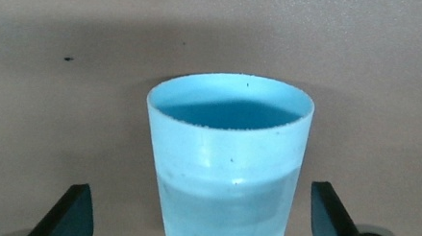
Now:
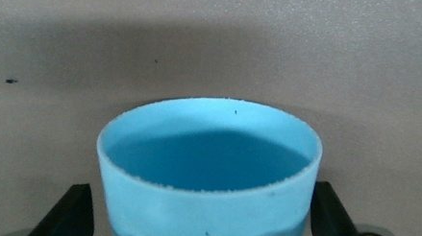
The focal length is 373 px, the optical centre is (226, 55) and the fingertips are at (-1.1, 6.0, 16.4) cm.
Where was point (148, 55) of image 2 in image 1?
[178, 39]
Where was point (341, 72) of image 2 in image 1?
[332, 53]
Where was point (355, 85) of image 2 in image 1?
[343, 64]
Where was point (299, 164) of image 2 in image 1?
[297, 117]
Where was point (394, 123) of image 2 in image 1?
[375, 95]
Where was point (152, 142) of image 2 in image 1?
[182, 107]
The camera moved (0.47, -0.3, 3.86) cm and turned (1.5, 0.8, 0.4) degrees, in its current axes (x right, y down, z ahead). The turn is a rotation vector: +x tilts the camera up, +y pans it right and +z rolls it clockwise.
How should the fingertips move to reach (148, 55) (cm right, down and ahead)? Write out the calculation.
In image 1: (178, 39)
Lens distortion: small
Corrected for the turn = (178, 39) rotated by (-1.5, -0.8, -0.4) degrees = (173, 49)
Shift in x = 173 - 148 = 25 px
Pixels from centre = 173 - 226 = -53 px
Depth = (focal length × move right - pixels from centre × move ahead) / shift = (373 × 0.47 - (-53) × 3.86) / 25 = (175.31 - (-204.58)) / 25 = 379.89 / 25 = 15.2 cm
Right of the camera = (x - centre x) × depth / focal length = (148 - 226) × 15.2 / 373 = -3.2 cm
Down from the camera = (y - centre y) × depth / focal length = (55 - 55) × 15.2 / 373 = 0.0 cm
Offset = (right, down, depth) - fingertips = (-3.2, 0.0, 15.2) - (-1.1, 6.0, 16.4) = (-2.1, -6.0, -1.2) cm
Is that point where the fingertips would close? no
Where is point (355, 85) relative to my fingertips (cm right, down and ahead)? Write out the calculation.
In image 1: (343, 64)
Lens distortion: small
Corrected for the turn = (343, 64) rotated by (-1.5, -0.8, -0.4) degrees = (338, 73)
Shift in x = 338 - 355 = -17 px
Pixels from centre = 338 - 226 = 112 px
Depth = (focal length × move right - pixels from centre × move ahead) / shift = (373 × 0.47 - 112 × 3.86) / (-17) = (175.31 - 432.32) / (-17) = -257.01 / (-17) = 15.1 cm
Right of the camera = (x - centre x) × depth / focal length = (355 - 226) × 15.1 / 373 = 5.2 cm
Down from the camera = (y - centre y) × depth / focal length = (85 - 55) × 15.1 / 373 = 1.2 cm
Offset = (right, down, depth) - fingertips = (5.2, 1.2, 15.1) - (-1.1, 6.0, 16.4) = (6.3, -4.8, -1.3) cm
Is that point where the fingertips would close? no
